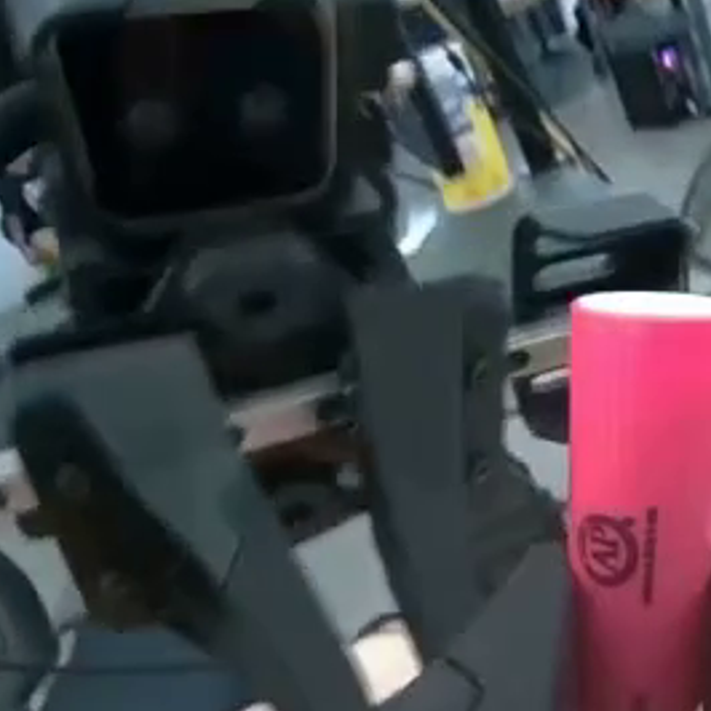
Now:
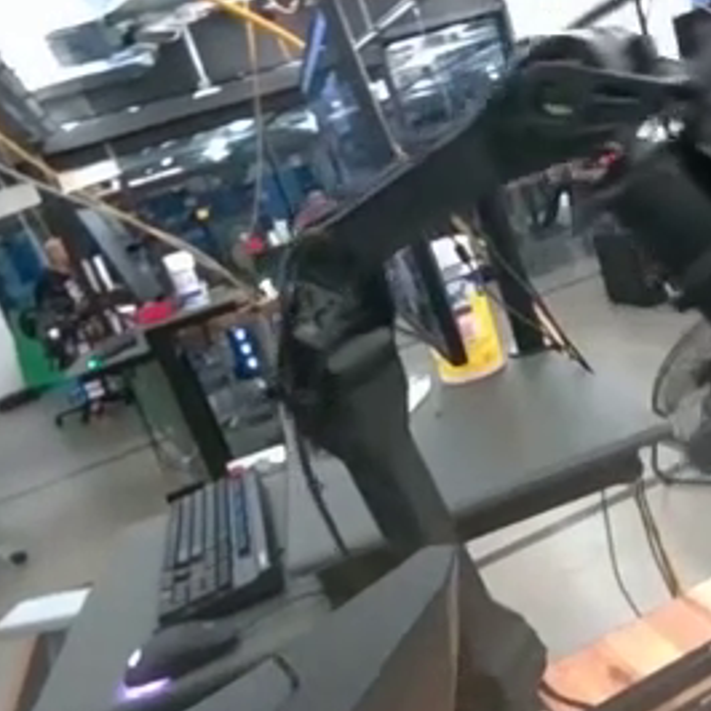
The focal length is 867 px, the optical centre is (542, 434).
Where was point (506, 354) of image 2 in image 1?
[516, 174]
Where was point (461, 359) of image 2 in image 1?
[466, 185]
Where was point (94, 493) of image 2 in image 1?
hidden
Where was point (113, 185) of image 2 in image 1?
hidden
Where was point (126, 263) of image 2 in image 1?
hidden
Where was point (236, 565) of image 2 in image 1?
hidden
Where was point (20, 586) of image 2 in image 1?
hidden
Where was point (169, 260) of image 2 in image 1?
hidden
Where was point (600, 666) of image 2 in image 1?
hidden
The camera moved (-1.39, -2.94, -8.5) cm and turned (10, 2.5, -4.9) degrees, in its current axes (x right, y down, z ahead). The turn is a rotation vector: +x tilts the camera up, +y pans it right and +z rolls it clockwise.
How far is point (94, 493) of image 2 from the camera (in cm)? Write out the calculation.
In image 1: hidden, so can't triangulate
Estimated depth ~ 459.5 cm
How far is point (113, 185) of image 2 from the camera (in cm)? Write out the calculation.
In image 1: hidden, so can't triangulate
Estimated depth ~ 489.6 cm
